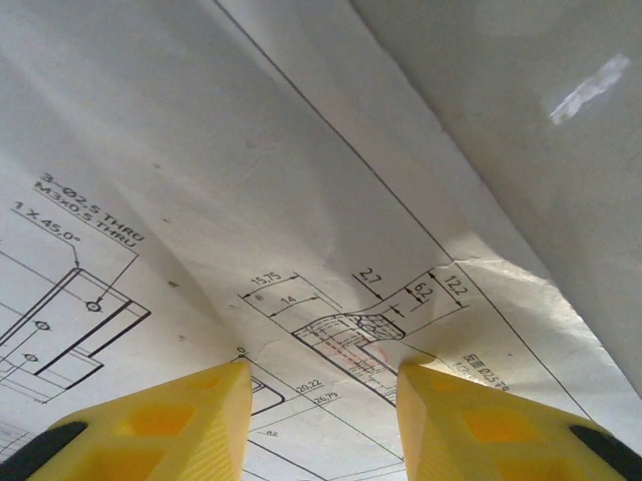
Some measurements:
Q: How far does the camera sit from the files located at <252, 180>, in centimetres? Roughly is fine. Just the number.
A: 6
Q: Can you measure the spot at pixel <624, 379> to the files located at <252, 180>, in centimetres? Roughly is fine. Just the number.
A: 9
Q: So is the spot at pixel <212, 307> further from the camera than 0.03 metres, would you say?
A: Yes.
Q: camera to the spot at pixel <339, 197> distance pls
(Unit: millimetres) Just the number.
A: 61
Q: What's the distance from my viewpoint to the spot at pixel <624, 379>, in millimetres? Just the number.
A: 85
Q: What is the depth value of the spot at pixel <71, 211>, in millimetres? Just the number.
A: 65
